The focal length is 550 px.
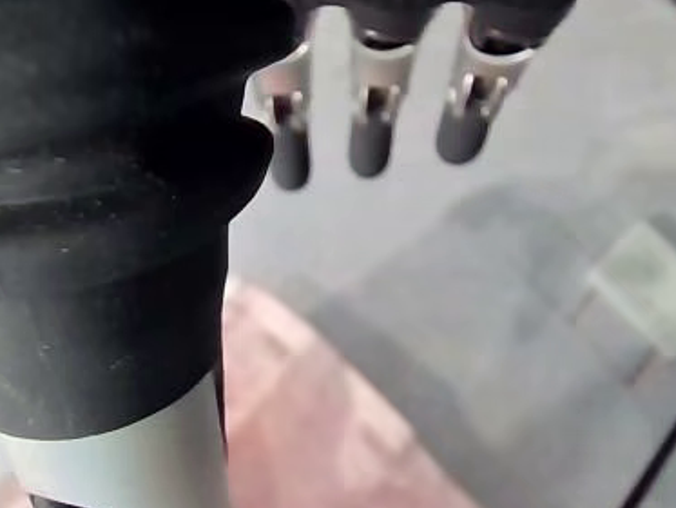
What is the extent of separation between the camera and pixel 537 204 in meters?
0.433

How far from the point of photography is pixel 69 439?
0.227 ft

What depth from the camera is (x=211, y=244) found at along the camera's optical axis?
2.70 inches

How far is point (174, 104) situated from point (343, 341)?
0.296 meters

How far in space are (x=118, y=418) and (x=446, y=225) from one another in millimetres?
349

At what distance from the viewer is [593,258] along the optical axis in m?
0.428

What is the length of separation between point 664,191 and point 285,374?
0.372 meters

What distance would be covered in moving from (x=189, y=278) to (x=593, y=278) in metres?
0.412

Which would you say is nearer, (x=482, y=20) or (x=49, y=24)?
(x=49, y=24)

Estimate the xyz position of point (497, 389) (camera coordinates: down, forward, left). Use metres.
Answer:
(0.088, 0.361, -0.103)

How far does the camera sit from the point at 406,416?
336 mm

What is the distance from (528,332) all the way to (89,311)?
0.365 metres

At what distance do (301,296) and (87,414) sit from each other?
0.910 ft

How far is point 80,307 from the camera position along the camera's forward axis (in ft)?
0.197

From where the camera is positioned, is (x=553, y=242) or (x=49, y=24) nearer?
(x=49, y=24)

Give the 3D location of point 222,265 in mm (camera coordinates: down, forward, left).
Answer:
(2, 75, 16)

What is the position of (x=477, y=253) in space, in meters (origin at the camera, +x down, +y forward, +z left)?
(0.000, 0.399, -0.101)

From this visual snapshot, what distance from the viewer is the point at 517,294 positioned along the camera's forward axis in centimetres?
39.6

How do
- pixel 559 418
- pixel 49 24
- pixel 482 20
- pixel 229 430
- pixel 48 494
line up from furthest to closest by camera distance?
pixel 559 418 > pixel 229 430 > pixel 482 20 > pixel 48 494 > pixel 49 24

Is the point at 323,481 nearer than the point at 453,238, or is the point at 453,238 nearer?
the point at 323,481

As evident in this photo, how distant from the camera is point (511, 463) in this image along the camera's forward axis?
0.345m

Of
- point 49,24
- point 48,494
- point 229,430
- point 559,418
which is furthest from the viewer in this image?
point 559,418

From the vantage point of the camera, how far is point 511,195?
42.9cm
